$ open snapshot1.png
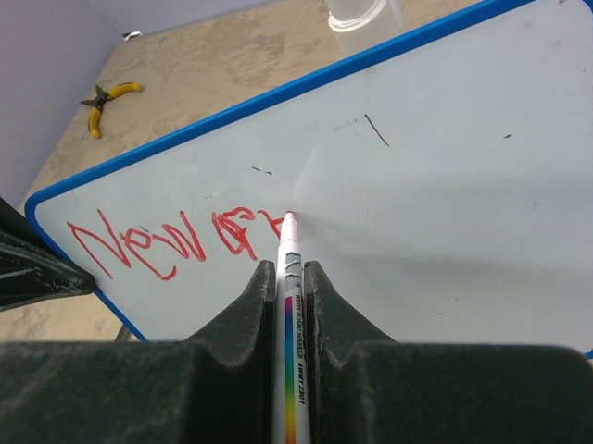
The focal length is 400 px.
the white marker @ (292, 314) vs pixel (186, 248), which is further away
I'd go with pixel (186, 248).
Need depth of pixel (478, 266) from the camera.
Around 20.8 cm.
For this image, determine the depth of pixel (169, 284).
Roughly 25.2 cm from the viewpoint.
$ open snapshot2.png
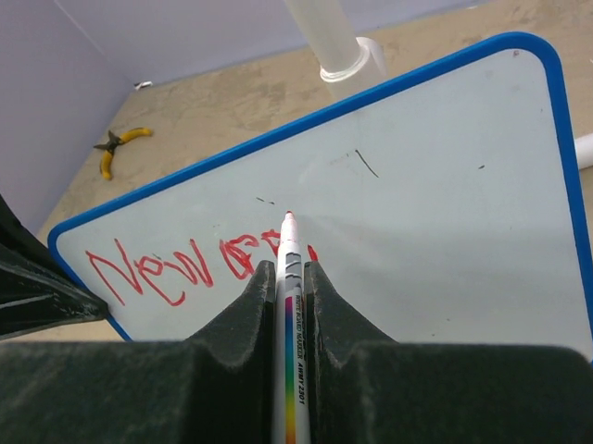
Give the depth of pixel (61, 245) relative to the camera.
It's about 25.7 cm away.
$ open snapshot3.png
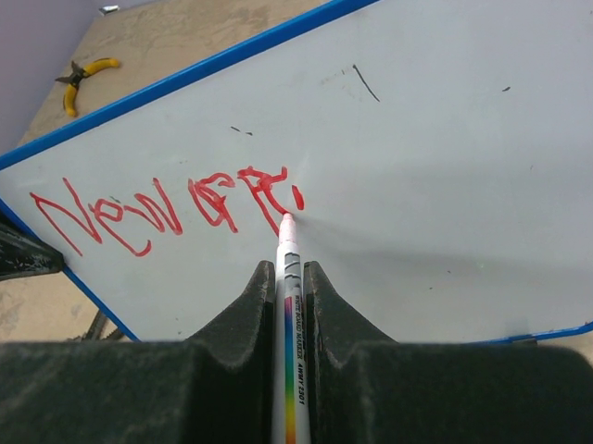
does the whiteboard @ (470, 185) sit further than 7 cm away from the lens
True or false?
true
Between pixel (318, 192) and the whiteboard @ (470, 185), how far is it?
Somewhere around 6.9 cm.
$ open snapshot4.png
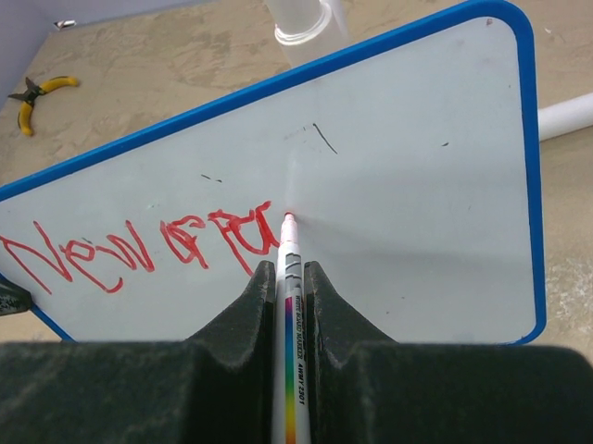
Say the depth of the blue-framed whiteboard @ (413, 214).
It's roughly 19.7 cm from the lens.
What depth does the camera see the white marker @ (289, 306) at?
12.0 cm, roughly.
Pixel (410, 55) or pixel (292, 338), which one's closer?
Looks like pixel (292, 338).
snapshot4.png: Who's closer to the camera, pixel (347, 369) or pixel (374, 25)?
Pixel (347, 369) is closer to the camera.
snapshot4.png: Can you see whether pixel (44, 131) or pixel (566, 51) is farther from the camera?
Pixel (44, 131) is farther.
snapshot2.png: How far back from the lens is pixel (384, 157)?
Pixel (384, 157) sits about 19.6 cm away.
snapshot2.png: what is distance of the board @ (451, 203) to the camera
Roughly 20.2 cm from the viewpoint.
